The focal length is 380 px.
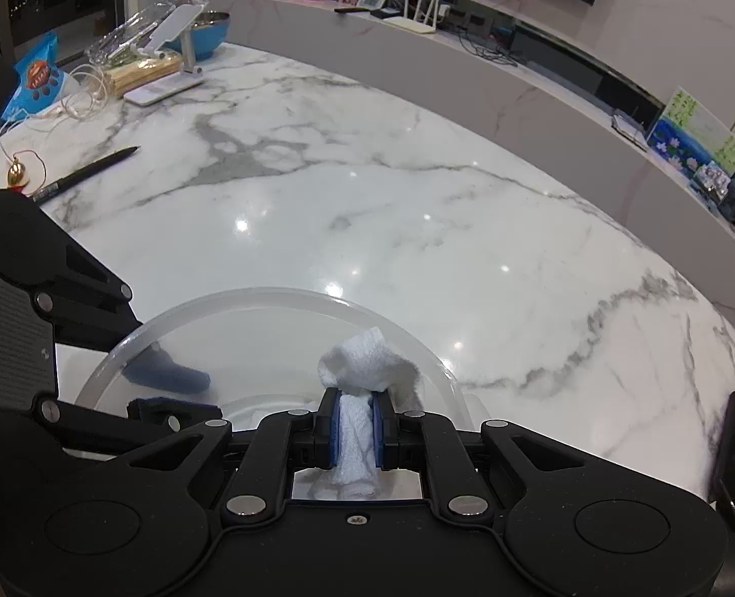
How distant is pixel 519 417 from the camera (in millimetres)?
219

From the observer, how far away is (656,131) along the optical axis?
0.994 m

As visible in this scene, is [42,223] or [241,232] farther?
[241,232]

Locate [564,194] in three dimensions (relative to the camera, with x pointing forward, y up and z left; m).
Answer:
(0.407, 0.128, -0.242)

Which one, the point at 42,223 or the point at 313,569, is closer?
the point at 313,569

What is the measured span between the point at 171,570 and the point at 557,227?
40.6 centimetres

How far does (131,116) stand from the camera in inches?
13.81

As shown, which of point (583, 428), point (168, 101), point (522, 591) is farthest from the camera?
point (168, 101)

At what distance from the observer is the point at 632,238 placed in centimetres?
39.2

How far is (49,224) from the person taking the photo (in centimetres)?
10.6

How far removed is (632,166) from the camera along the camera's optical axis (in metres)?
0.993

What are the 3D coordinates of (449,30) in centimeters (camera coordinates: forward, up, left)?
(123.7, 109.5, -33.9)

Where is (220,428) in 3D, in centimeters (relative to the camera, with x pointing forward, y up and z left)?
(8.3, -3.2, 3.6)

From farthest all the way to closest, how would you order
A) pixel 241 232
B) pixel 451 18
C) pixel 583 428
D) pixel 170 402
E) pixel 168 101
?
pixel 451 18, pixel 168 101, pixel 241 232, pixel 583 428, pixel 170 402

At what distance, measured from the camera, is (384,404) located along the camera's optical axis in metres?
0.118

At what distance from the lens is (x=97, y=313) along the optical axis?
118 millimetres

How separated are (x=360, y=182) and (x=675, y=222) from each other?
1288mm

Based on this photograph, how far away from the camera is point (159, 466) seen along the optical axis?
0.222 ft

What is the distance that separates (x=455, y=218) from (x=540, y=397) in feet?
0.560

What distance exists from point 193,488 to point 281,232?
0.234 m

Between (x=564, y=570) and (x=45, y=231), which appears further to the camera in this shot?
(x=45, y=231)

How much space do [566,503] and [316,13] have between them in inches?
68.66

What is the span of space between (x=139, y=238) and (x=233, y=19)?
1891mm
